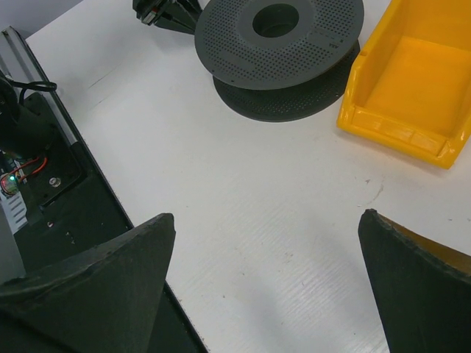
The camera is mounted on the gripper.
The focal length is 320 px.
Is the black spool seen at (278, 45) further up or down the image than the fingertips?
Up.
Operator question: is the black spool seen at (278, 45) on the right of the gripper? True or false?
True.
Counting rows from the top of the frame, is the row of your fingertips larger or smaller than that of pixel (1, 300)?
Smaller.
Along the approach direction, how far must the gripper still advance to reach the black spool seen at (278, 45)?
25.5 centimeters.
